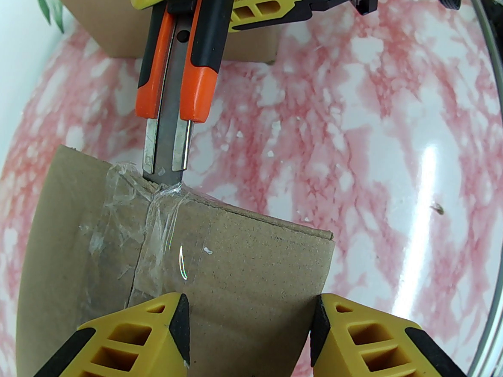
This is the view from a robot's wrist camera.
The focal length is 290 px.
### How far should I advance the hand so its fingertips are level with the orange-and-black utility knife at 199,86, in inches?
1.8 in.

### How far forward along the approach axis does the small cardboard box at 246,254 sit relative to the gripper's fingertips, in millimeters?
7 mm.

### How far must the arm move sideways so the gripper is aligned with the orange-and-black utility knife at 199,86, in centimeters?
Left 1.1 cm.

